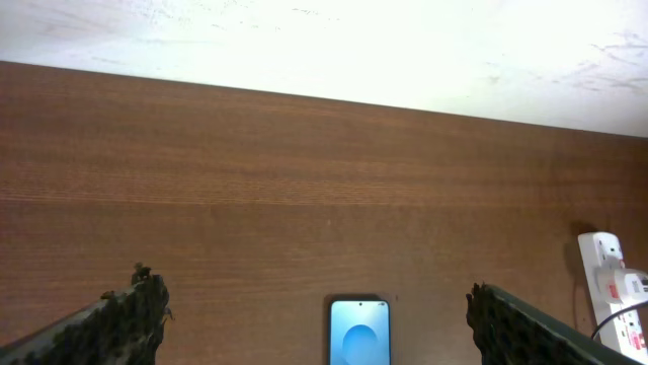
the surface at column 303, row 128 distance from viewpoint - 43.7 centimeters
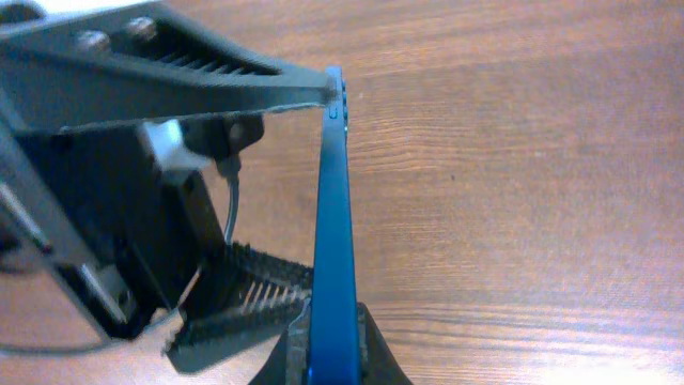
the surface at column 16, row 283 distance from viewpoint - 40.0 centimeters
